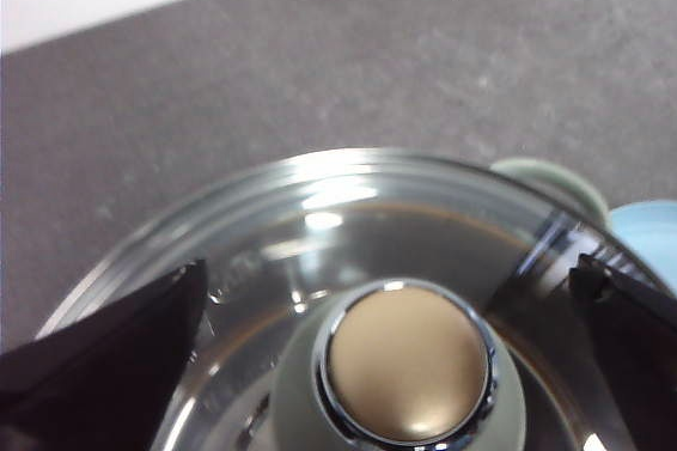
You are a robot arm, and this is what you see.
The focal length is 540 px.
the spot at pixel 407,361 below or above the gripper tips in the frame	below
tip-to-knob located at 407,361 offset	0.4 cm right, 2.4 cm down, 0.2 cm back
